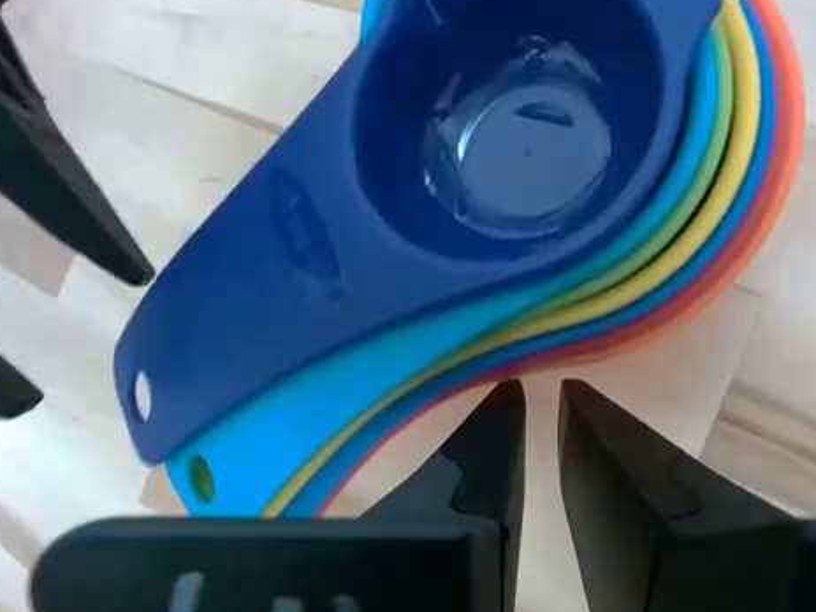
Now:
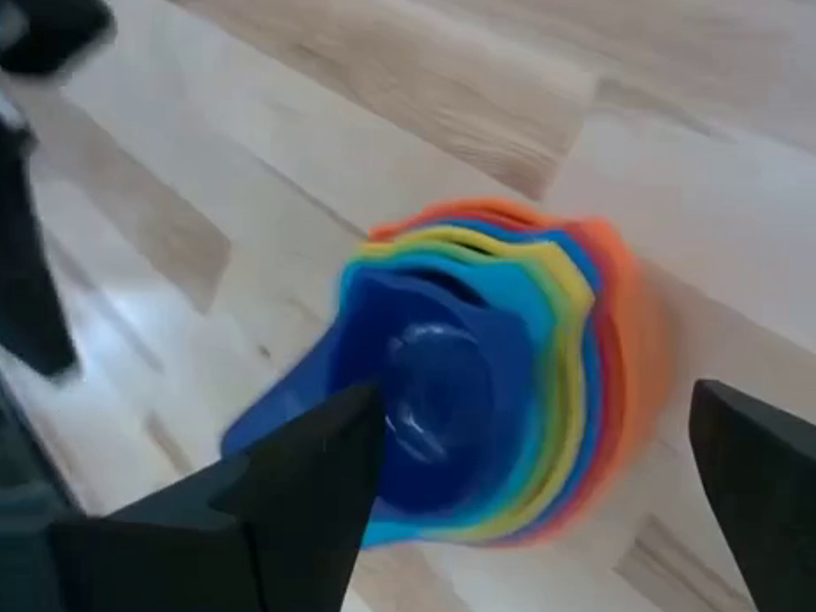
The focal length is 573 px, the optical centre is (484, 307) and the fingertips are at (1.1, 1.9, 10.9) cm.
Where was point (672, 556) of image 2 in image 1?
[786, 425]
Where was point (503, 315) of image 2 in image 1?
out of view
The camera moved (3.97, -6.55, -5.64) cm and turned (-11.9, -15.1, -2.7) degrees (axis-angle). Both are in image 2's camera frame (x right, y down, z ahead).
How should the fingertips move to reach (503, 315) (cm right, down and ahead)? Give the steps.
Same point in image 1: out of view, so can't triangulate
Estimated depth: about 11.6 cm
Right of the camera = (x - centre x) * depth / focal length = (503 - 484) * 11.6 / 573 = 0.4 cm
Down from the camera = (y - centre y) * depth / focal length = (315 - 307) * 11.6 / 573 = 0.2 cm
Offset = (right, down, depth) - fingertips = (0.4, 0.2, 11.6) - (1.1, 1.9, 10.9) = (-0.7, -1.7, 0.7) cm
Between the fingers? maybe
